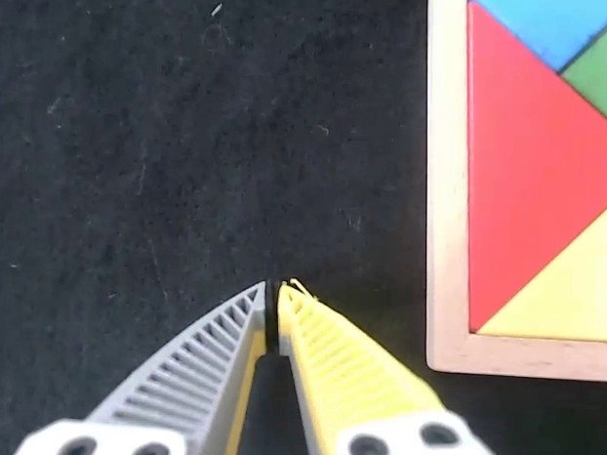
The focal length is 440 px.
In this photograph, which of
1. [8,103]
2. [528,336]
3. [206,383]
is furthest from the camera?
[8,103]

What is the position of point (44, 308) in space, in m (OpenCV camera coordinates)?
(-0.083, 0.026, 0.142)

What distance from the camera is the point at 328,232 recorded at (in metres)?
0.138

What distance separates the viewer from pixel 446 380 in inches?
5.19

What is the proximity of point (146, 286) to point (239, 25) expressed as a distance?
89 mm

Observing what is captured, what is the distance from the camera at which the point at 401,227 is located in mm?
136

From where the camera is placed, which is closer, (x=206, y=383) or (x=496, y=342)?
(x=206, y=383)

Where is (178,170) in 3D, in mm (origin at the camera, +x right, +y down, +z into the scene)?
(-40, -18, 142)

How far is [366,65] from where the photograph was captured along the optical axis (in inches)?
5.49

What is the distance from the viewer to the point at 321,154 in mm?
139

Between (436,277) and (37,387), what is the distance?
0.129m

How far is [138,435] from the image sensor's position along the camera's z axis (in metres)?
0.070

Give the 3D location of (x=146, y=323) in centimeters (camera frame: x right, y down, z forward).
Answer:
(-4.9, 3.0, 13.9)

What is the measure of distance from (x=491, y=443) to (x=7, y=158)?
176 millimetres

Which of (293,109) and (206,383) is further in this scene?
(293,109)

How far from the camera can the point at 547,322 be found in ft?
0.413

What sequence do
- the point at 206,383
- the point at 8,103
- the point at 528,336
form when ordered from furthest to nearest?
the point at 8,103 → the point at 528,336 → the point at 206,383

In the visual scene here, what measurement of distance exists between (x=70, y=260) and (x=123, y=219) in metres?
0.022

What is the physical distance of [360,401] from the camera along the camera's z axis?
0.274ft

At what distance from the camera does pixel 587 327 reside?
0.125 m

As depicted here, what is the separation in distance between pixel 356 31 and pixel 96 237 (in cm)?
10.6

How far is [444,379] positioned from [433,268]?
3.3 centimetres

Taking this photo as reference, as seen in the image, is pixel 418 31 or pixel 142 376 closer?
pixel 142 376
